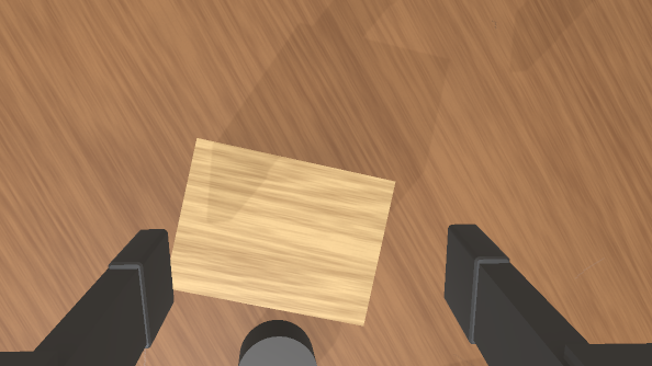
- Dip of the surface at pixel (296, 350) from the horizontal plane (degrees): 1°
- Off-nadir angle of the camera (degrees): 8°
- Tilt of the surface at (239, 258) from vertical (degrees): 90°
